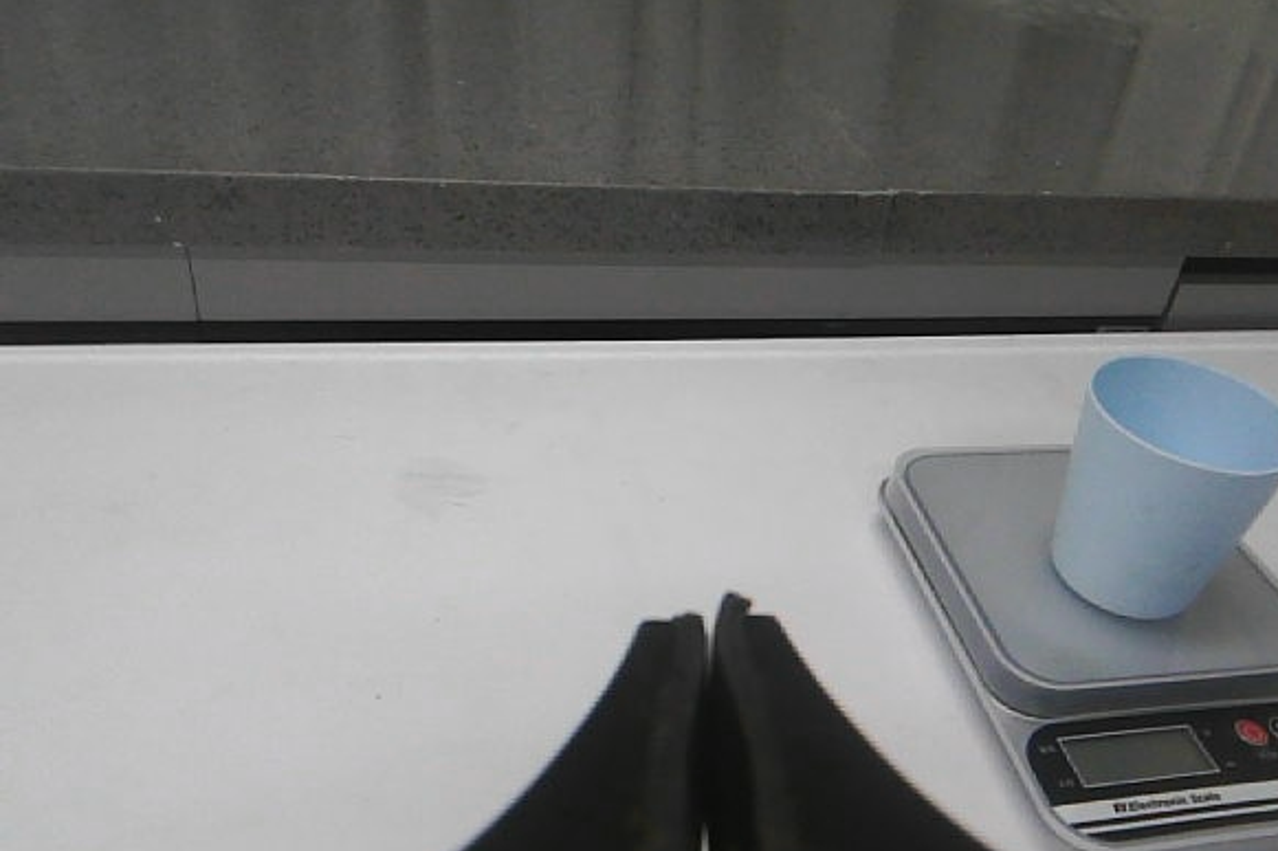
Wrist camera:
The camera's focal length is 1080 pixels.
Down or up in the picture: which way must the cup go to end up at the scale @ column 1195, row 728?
down

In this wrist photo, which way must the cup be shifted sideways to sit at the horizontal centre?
left

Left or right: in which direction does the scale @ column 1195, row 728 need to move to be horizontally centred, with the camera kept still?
left

